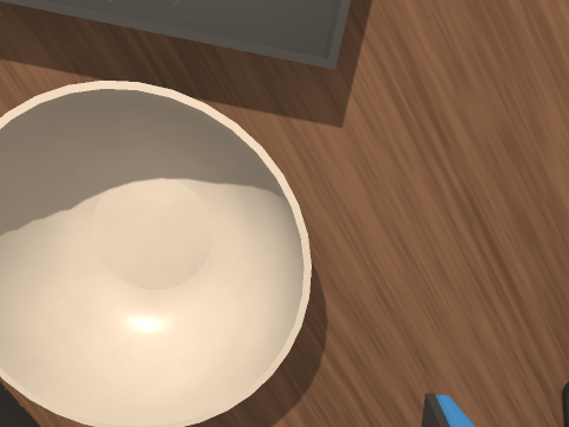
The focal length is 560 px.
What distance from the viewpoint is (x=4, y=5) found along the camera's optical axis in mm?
246

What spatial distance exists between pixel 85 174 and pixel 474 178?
0.185 m

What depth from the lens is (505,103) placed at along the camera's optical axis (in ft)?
0.858

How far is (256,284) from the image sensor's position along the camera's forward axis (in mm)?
263

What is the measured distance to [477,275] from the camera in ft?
0.932

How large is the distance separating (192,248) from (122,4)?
11.7 centimetres

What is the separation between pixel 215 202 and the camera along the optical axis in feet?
0.875

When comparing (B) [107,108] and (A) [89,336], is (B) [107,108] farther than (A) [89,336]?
No

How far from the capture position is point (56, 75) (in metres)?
0.255

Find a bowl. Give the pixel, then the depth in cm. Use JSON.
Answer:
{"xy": [125, 255], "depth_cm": 27.5}

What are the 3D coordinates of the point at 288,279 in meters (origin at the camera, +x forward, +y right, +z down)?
(0.242, 0.002, 0.029)

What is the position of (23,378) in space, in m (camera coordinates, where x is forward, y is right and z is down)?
(0.238, -0.114, 0.072)

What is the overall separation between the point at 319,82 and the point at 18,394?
0.761 feet

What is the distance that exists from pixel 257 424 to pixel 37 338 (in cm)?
12.7

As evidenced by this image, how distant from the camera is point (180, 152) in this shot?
0.256 m

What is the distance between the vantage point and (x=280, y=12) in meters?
0.246
